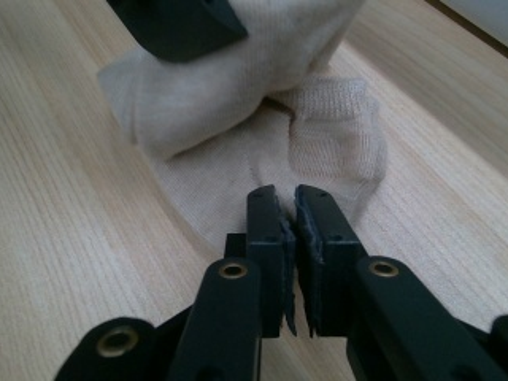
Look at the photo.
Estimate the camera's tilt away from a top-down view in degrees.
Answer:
24°
